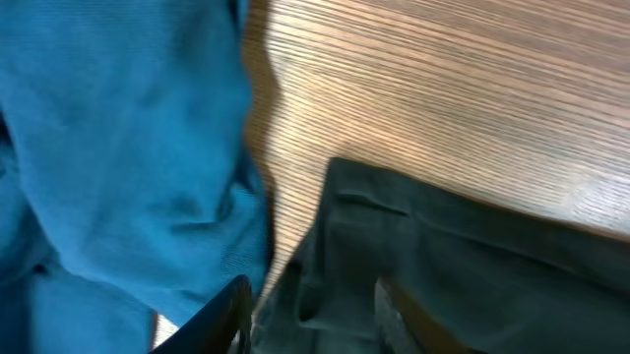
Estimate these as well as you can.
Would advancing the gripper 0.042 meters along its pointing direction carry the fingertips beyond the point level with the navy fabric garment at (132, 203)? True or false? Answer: False
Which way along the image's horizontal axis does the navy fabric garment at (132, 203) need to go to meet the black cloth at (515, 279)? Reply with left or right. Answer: Right
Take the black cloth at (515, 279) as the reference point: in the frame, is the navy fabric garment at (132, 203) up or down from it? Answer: Up
